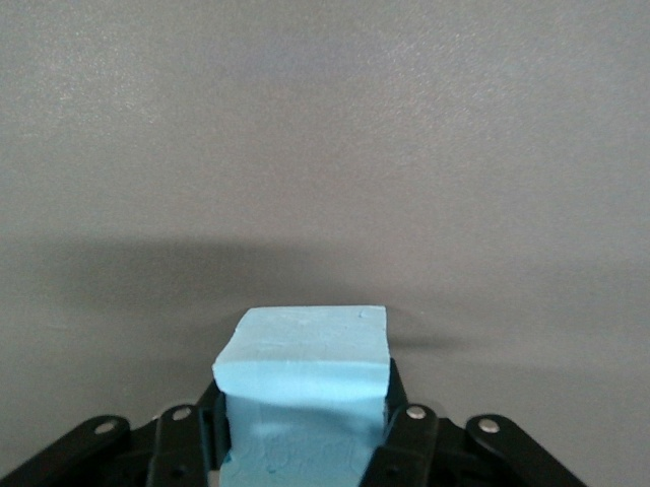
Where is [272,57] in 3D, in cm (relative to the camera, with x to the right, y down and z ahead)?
(-2.4, -8.1, 16.8)

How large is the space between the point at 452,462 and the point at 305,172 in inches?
4.86

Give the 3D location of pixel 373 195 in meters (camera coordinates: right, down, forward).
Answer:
(0.021, -0.022, 0.178)

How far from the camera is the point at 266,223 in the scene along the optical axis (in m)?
0.180

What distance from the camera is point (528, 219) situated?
18.0 centimetres

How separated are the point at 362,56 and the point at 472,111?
2.13 inches

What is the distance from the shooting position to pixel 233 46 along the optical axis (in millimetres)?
167

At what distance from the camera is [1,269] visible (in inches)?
7.18

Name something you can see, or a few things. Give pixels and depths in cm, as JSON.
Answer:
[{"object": "blue block", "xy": [304, 371], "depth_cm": 12.8}]

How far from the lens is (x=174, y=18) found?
0.165 m

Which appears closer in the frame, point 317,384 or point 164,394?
point 317,384

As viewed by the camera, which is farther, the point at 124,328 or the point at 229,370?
the point at 124,328

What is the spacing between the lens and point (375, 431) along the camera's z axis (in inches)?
5.09

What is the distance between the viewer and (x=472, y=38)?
0.167m

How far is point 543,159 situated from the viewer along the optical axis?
0.176 meters

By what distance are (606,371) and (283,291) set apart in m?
0.164

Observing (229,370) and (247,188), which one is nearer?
(229,370)

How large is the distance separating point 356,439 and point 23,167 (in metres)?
0.183
